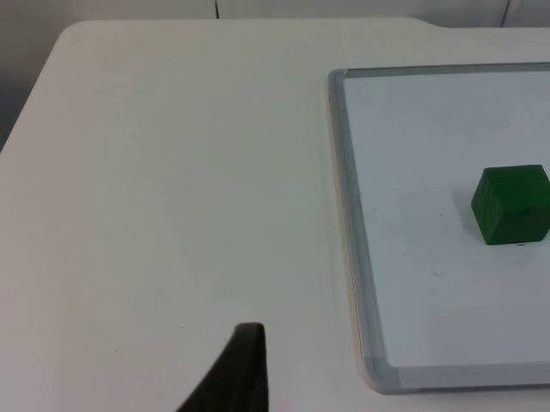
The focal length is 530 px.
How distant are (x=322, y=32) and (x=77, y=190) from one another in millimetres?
374

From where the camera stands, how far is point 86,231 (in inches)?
18.93

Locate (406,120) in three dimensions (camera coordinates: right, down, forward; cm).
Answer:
(13.9, -10.3, 57.3)

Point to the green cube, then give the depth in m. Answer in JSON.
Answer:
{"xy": [512, 204], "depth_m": 0.424}

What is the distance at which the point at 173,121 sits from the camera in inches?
22.75

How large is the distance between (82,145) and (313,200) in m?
0.251

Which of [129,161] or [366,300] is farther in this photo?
[129,161]

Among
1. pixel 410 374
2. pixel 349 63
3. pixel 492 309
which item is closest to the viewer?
pixel 410 374

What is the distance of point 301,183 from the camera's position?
0.517 meters

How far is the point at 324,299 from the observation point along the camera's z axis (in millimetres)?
432

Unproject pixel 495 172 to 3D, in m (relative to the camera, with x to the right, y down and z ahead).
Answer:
(0.182, -0.036, 0.446)

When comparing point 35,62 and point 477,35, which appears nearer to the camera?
point 477,35

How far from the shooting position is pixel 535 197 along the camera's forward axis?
0.426m

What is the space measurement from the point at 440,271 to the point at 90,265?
0.298 m

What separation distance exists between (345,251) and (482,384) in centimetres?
14.8

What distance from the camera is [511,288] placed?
1.430 ft

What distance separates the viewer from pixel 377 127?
0.567 metres

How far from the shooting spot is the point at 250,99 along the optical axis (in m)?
0.602
